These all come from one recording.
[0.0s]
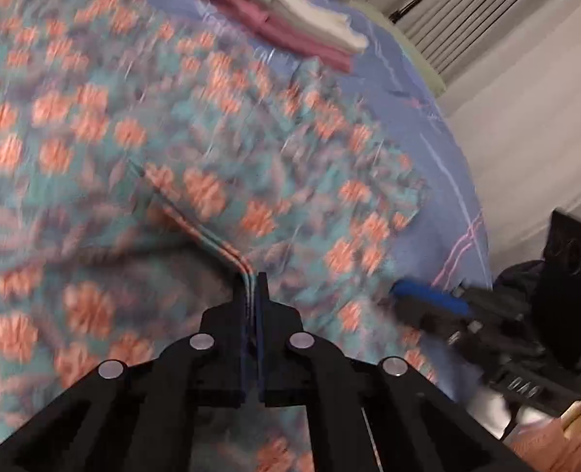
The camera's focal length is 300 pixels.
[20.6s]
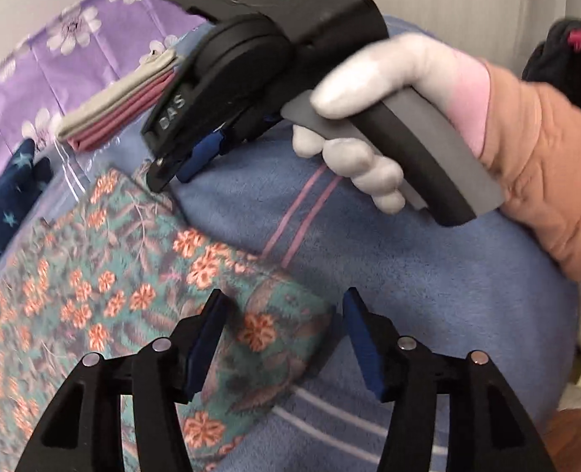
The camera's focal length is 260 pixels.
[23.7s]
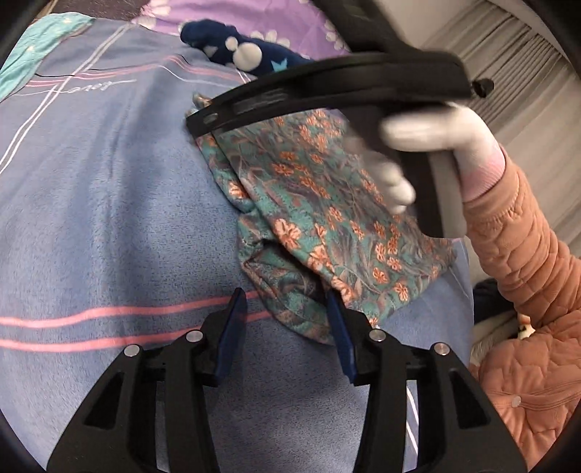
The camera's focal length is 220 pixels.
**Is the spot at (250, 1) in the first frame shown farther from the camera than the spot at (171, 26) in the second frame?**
no

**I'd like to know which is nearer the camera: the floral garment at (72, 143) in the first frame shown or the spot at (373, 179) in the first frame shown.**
the floral garment at (72, 143) in the first frame shown

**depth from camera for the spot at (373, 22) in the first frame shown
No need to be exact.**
roughly 715 millimeters

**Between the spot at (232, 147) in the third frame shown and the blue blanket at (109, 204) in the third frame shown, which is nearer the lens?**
the blue blanket at (109, 204) in the third frame shown

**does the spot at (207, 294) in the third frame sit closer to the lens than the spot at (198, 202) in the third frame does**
yes

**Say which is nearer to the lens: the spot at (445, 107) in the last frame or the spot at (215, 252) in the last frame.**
the spot at (445, 107) in the last frame

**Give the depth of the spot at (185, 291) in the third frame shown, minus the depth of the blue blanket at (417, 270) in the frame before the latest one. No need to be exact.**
-24 millimeters

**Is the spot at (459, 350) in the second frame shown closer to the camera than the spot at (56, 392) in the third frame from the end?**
no

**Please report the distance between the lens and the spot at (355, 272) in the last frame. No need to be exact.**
roughly 165 millimeters

